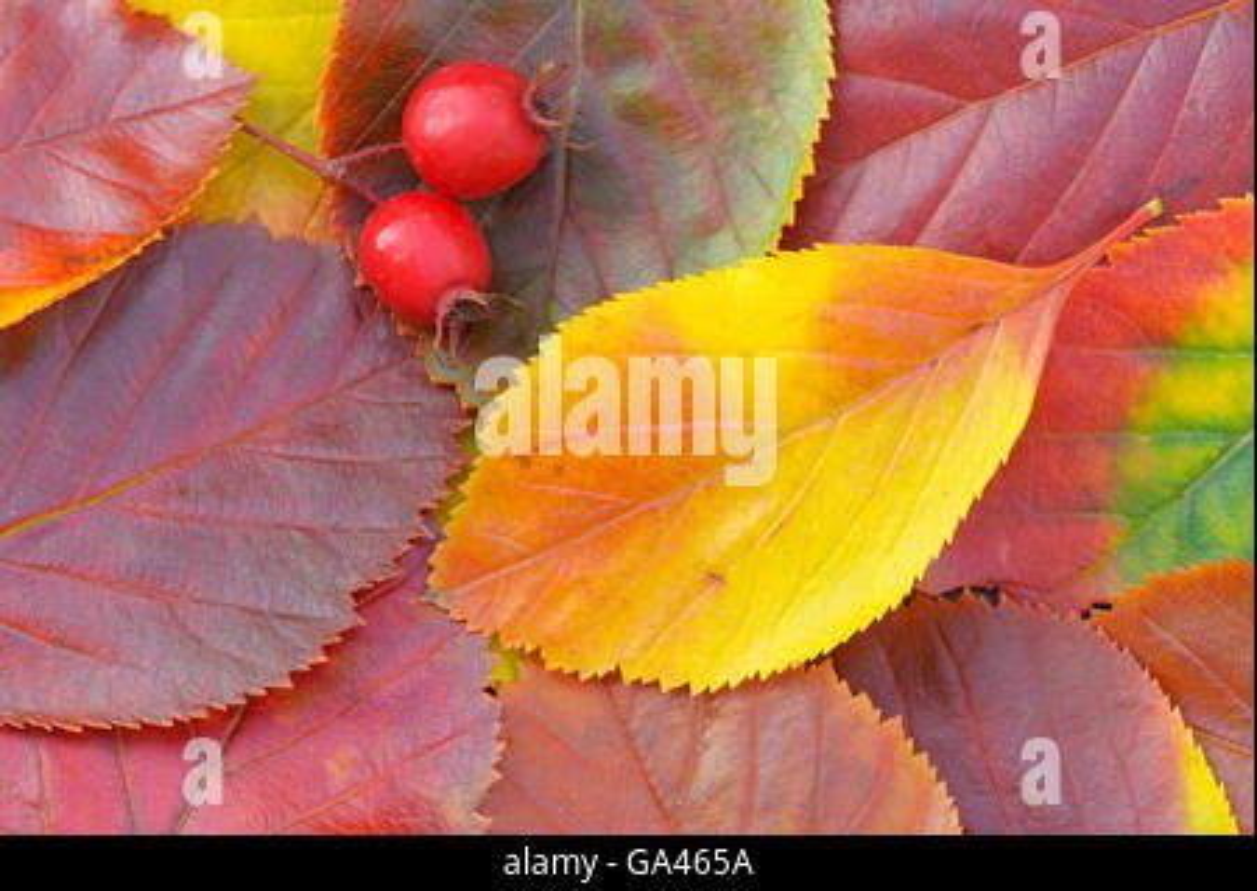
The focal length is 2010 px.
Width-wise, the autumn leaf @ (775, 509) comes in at 3.7 centimetres.
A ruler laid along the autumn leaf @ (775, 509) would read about 7.5 centimetres.
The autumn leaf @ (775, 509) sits 19.0 centimetres from the camera.
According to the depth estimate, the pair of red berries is 19.0 centimetres from the camera.
